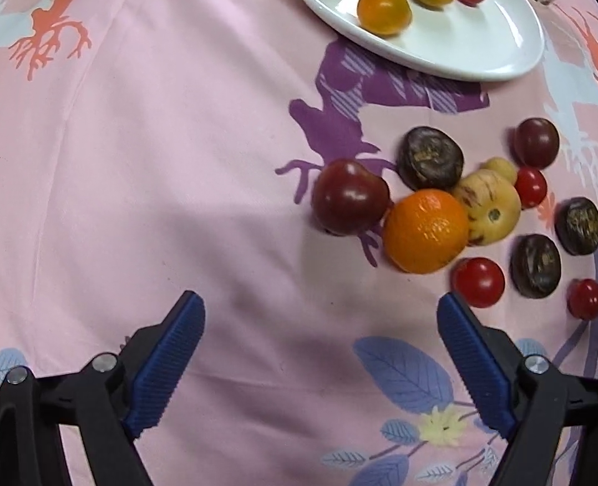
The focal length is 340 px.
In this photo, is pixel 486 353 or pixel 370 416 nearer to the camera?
pixel 486 353

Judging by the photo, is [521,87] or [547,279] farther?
[521,87]

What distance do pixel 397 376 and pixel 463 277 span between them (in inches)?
2.66

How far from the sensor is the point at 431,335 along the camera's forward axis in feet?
0.606

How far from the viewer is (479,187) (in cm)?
17.1

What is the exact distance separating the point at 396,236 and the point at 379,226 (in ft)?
0.096

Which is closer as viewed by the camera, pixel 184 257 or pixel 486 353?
pixel 486 353

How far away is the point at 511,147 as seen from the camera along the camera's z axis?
0.218 metres

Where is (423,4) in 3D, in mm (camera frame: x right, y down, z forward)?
(112, -214, 238)

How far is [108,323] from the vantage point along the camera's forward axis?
16.7 centimetres

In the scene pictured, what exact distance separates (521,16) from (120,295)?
1.365 ft

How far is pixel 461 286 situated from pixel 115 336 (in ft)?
0.646

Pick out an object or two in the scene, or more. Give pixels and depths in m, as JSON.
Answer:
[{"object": "white plate", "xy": [486, 55], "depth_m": 0.231}, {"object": "pink tablecloth", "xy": [153, 138], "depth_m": 0.192}]

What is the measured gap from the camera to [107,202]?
0.180 metres

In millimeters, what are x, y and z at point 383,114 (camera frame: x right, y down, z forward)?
(56, -85, 211)

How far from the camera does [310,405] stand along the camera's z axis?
0.557 ft

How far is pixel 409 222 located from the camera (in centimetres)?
16.3

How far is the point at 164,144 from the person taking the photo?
192mm
